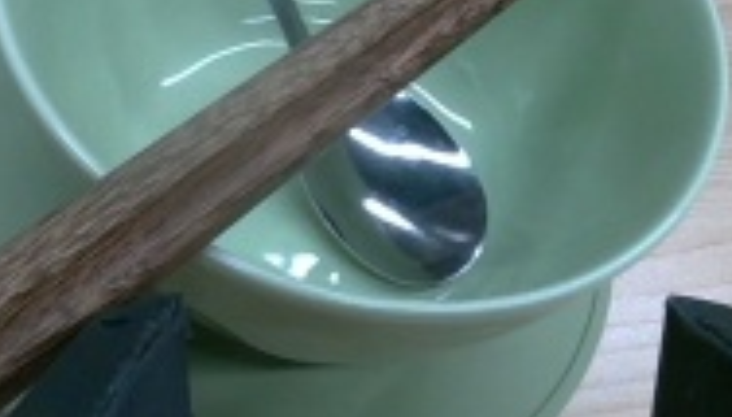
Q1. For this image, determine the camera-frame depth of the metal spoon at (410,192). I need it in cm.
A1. The camera is 16.6 cm from the metal spoon at (410,192).

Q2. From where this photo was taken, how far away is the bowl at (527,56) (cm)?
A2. Somewhere near 18.8 cm.

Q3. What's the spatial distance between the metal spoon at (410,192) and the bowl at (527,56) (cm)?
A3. Looks like 4.5 cm.

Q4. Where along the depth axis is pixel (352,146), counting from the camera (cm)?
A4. It's about 16.4 cm away.

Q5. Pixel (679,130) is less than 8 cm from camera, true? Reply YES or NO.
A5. NO

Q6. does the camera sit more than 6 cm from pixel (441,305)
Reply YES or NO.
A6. YES

